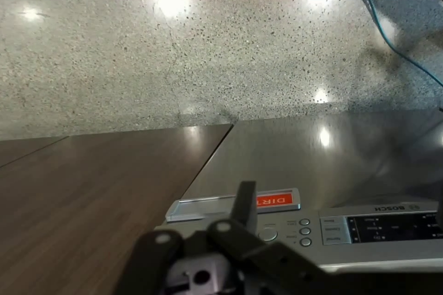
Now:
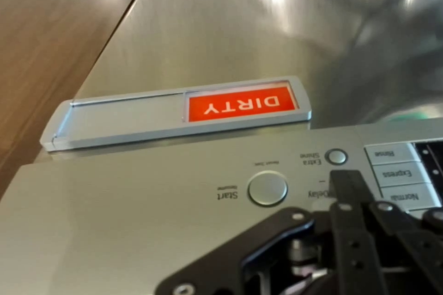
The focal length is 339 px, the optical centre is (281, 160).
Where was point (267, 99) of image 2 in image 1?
[278, 199]
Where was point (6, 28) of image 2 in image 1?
[144, 167]
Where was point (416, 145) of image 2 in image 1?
[348, 217]
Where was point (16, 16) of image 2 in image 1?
[149, 160]
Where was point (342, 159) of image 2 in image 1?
[307, 223]
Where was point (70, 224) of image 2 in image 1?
hidden
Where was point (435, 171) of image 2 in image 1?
[353, 229]
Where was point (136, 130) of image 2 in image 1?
[210, 211]
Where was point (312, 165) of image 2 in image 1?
[291, 225]
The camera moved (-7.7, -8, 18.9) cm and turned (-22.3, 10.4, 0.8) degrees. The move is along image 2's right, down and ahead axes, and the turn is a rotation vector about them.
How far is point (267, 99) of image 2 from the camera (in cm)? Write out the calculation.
In image 1: (278, 199)
Lens distortion: small
With the camera's turn undone = (278, 199) rotated by (22.3, -10.4, -0.8) degrees = (213, 64)
Parallax in x = 213 − 267 = -54 px
Pixels from centre = 213 − 281 = -68 px
Depth = (focal length × move right − pixels from centre × move ahead) / parallax = (339 × (-7.7) − (-68) × 18.9) / (-54) = (-2610.3 − (-1285.2)) / (-54) = -1325.1 / (-54) = 24.5 cm
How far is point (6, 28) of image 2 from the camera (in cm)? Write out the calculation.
In image 1: (144, 167)
Lens distortion: small
With the camera's turn undone = (144, 167) rotated by (22.3, -10.4, -0.8) degrees = (50, 25)
Parallax in x = 50 − 6 = 44 px
Pixels from centre = 50 − 281 = -231 px
Depth = (focal length × move right − pixels from centre × move ahead) / parallax = (339 × (-7.7) − (-231) × 18.9) / 44 = (-2610.3 − (-4365.9)) / 44 = 1755.6 / 44 = 39.9 cm
